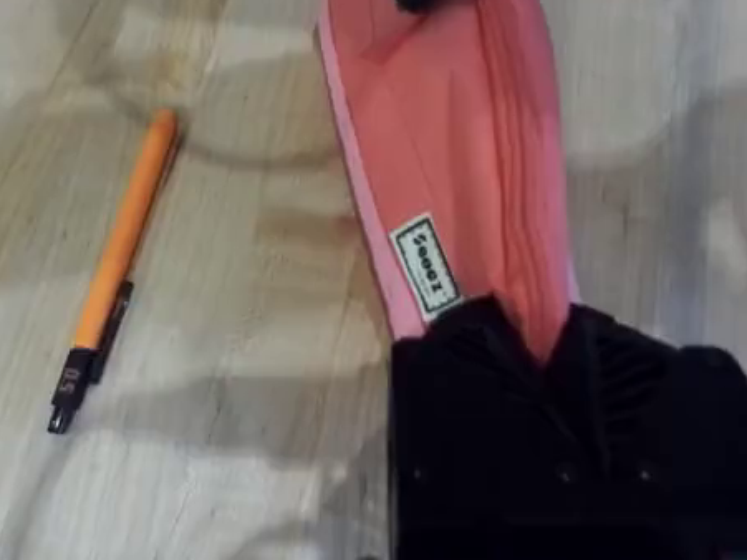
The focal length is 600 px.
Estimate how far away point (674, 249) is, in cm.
28.1
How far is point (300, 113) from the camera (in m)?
0.287
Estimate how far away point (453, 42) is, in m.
0.210
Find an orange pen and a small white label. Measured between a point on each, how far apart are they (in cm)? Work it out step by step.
Orange pen: at (106, 304), depth ~ 24.5 cm
Small white label: at (416, 239), depth ~ 22.6 cm
Difference across the image ~ 12.7 cm
Depth difference = 24.5 - 22.6 = 1.9 cm
Total distance = sqrt(difference across the image**2 + depth difference**2) = sqrt(12.7**2 + 1.9**2) = 12.8 cm
